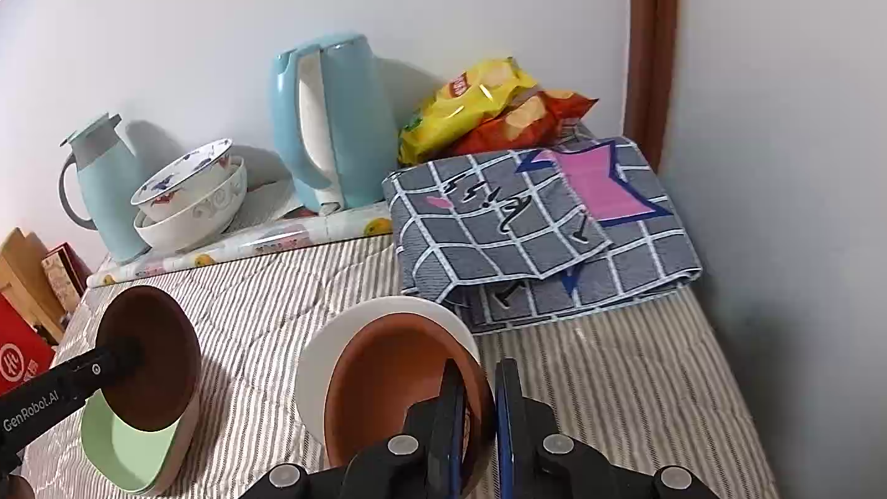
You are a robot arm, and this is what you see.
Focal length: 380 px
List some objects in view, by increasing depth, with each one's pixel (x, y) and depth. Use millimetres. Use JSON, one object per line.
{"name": "white bowl", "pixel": [318, 359], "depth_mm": 240}
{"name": "gray plaid cloth", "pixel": [585, 225], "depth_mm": 332}
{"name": "red snack bag", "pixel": [540, 120], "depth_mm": 358}
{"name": "white bowl", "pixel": [193, 175], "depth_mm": 360}
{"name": "blue electric kettle", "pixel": [335, 128], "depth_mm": 365}
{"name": "white bowl", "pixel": [194, 225], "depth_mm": 375}
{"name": "yellow snack bag", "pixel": [483, 90], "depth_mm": 403}

